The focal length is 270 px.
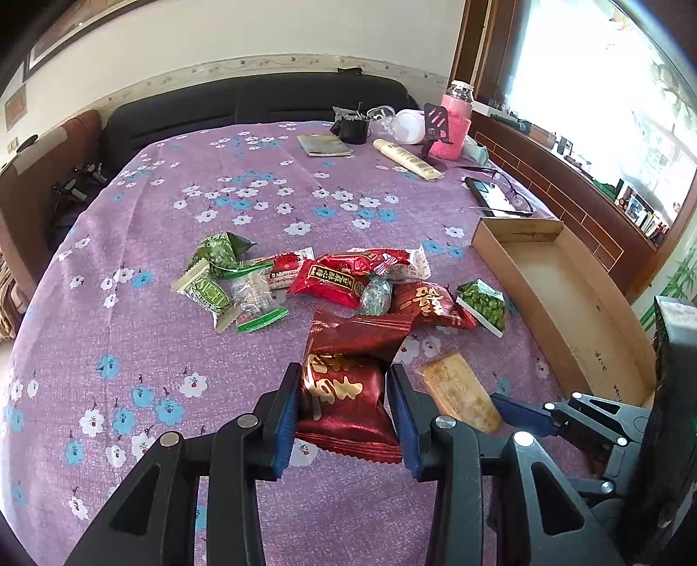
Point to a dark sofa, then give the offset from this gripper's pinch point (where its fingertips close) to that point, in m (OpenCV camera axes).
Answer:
[244,105], offset (-0.508, -1.031, 0.895)

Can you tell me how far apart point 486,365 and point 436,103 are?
1.957 meters

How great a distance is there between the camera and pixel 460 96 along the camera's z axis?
0.389 m

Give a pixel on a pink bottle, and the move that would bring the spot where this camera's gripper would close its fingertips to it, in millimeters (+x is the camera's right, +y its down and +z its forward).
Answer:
(455, 120), offset (225, -398, 284)

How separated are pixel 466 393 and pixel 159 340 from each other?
23.0 centimetres

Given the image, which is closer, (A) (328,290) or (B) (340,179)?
(A) (328,290)

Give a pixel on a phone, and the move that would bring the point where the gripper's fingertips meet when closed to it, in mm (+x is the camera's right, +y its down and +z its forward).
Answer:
[490,196], offset (247, -210, 248)

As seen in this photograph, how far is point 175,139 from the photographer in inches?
17.78

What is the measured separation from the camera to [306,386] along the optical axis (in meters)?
0.100

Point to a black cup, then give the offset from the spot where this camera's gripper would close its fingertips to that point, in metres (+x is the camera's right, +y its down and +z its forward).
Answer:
(353, 129), offset (0.018, -0.378, 0.326)

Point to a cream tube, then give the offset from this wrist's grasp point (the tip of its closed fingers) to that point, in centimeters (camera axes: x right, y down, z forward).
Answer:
(407, 159), offset (11.0, -27.9, 27.8)

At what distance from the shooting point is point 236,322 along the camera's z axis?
0.615ft

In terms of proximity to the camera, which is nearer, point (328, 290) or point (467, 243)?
point (328, 290)

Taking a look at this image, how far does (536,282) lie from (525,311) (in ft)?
0.244

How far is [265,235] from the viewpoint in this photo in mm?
260

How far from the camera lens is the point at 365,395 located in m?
0.097

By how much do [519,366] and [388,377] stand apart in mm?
159

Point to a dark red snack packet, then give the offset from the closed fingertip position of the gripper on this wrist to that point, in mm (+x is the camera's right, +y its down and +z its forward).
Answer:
(346, 383), offset (1, -3, -32)

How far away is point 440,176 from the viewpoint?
0.406 meters

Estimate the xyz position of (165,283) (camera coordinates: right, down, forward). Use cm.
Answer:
(-16.4, -1.6, 20.6)

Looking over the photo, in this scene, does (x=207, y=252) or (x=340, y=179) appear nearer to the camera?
(x=207, y=252)

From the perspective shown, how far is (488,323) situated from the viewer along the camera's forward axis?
7.46 inches

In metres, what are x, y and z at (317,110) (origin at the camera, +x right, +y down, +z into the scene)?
(-0.143, -1.004, 1.153)
